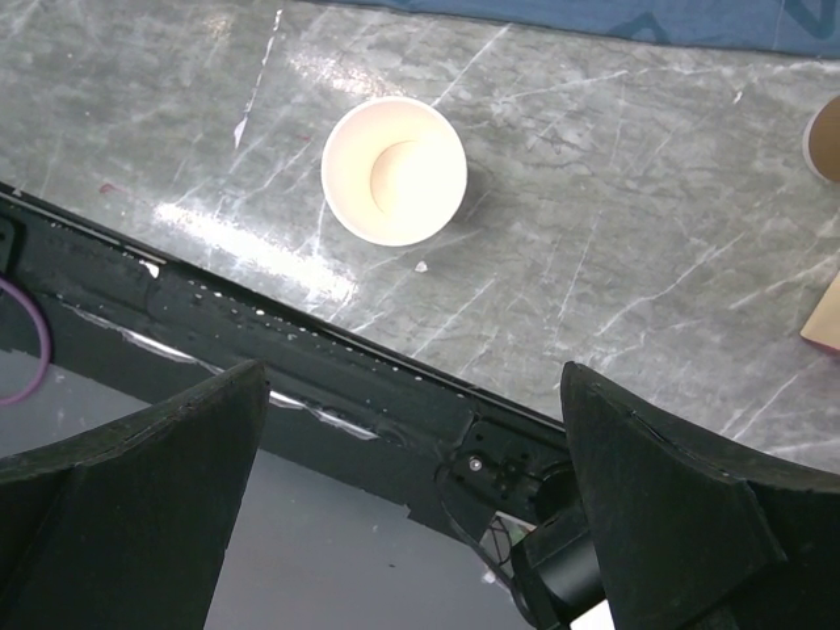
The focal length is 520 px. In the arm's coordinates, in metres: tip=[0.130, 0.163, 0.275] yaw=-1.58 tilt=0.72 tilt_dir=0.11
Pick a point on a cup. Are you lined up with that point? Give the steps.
Cup: at (395, 160)
Spot straight below the gripper: (460, 280)
Error right in the picture ≈ -0.051 m
Error up in the picture ≈ 0.093 m
Picture right, in the arm's axes = (cos(yaw), sin(yaw)) = (cos(-1.58), sin(-1.58)) = (-0.009, -1.000)
Picture up, in the arm's axes = (-sin(yaw), cos(yaw)) = (1.000, -0.009)
Move = error right * picture right + error up * picture up = -0.051 * (-0.009, -1.000) + 0.093 * (1.000, -0.009) = (0.093, 0.050) m
New position = tip + move = (0.130, 0.163) + (0.093, 0.050) = (0.223, 0.213) m
Length of the move = sqrt(0.093^2 + 0.050^2) = 0.106 m
Lined up (within 0.02 m)? 0.106 >= 0.02, so no
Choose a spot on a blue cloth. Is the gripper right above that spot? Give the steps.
Blue cloth: at (797, 26)
Spot straight below the gripper: (460, 280)
Error right in the picture ≈ 0.234 m
Error up in the picture ≈ 0.181 m
Picture right, in the arm's axes = (cos(yaw), sin(yaw)) = (cos(-1.58), sin(-1.58)) = (-0.009, -1.000)
Picture up, in the arm's axes = (-sin(yaw), cos(yaw)) = (1.000, -0.009)
Move = error right * picture right + error up * picture up = 0.234 * (-0.009, -1.000) + 0.181 * (1.000, -0.009) = (0.179, -0.236) m
New position = tip + move = (0.130, 0.163) + (0.179, -0.236) = (0.309, -0.073) m
Length of the move = sqrt(0.179^2 + (-0.236)^2) = 0.296 m
Lined up (within 0.02 m)? 0.296 >= 0.02, so no
